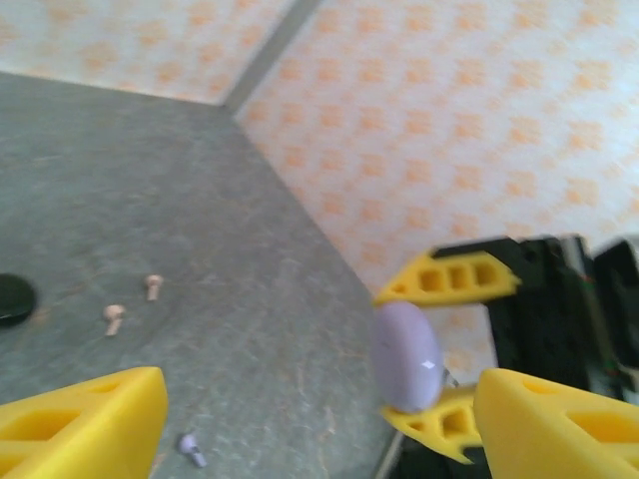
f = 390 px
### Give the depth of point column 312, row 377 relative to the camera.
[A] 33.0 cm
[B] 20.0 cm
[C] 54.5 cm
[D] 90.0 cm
C

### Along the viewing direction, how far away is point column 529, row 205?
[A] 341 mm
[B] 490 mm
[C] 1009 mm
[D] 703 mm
D

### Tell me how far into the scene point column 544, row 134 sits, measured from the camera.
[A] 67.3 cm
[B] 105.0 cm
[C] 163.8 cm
A

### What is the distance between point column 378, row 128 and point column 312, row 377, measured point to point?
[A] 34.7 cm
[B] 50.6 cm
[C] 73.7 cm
B

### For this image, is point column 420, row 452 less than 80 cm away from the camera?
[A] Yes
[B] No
A

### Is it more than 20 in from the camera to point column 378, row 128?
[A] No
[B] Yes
B

